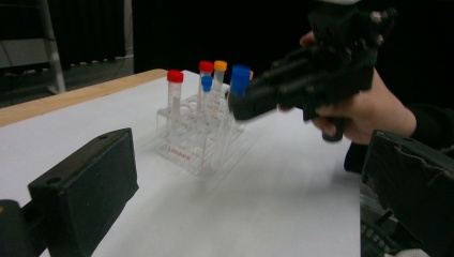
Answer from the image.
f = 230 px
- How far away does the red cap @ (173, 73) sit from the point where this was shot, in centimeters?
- 29.4 cm
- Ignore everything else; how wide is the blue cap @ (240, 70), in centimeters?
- 1.5 cm
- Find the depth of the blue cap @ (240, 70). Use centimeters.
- 19.9 cm
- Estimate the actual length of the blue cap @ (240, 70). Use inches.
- 1.0 in
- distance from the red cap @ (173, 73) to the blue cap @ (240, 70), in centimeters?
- 12.5 cm
